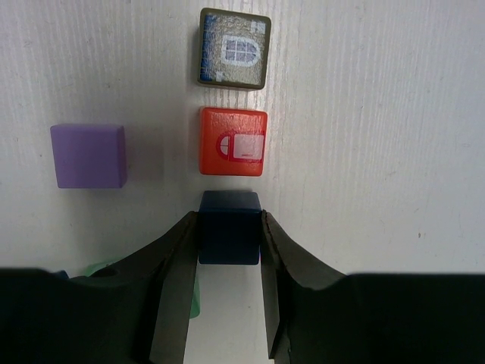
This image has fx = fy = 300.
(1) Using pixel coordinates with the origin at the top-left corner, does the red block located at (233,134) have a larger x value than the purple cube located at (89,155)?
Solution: yes
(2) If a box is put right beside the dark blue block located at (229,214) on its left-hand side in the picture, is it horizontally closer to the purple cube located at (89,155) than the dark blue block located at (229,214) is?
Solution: yes
